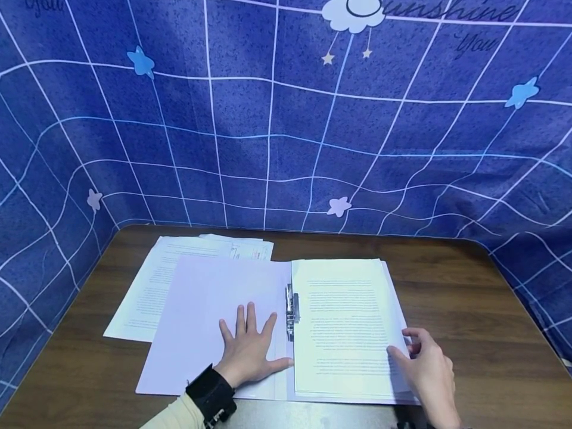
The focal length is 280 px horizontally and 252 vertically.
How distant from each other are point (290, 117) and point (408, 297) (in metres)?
0.50

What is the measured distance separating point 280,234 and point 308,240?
0.255ft

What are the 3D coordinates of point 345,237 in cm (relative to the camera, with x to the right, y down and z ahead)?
(16.1, 7.0, 79.4)

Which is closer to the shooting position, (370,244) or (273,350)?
(273,350)

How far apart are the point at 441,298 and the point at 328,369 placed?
0.32 meters

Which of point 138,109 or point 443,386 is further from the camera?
point 138,109

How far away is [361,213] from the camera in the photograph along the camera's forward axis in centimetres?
72.9

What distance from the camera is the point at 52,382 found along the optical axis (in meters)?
0.48

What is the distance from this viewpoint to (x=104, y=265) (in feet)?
2.20

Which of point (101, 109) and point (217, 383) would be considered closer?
point (217, 383)

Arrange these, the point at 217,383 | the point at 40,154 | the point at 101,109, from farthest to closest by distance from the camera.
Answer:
the point at 101,109, the point at 40,154, the point at 217,383

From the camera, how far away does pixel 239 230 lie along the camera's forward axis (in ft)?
2.57

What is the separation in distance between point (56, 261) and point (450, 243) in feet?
3.08

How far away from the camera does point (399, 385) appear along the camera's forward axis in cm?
50.4

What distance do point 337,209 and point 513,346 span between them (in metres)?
0.46

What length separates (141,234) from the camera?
2.481 feet

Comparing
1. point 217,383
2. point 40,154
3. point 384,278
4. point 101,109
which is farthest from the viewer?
point 384,278

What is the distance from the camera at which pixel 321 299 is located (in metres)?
0.61

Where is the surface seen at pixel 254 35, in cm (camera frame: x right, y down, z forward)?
(-4.7, -28.9, 41.1)

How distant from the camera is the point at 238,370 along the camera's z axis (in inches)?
17.28

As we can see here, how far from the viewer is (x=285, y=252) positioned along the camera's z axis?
2.386 ft

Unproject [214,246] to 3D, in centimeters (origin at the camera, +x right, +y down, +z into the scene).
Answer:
(-18.9, 9.3, 73.1)

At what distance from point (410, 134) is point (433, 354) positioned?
39.8 centimetres
